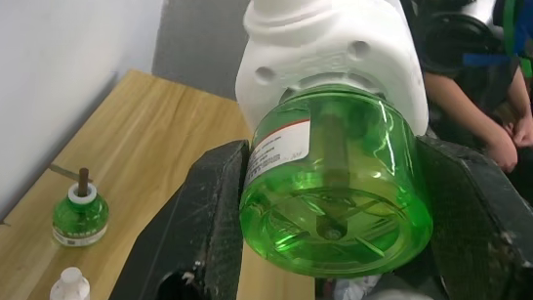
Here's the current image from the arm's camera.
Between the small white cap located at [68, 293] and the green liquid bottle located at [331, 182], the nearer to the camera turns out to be the green liquid bottle.
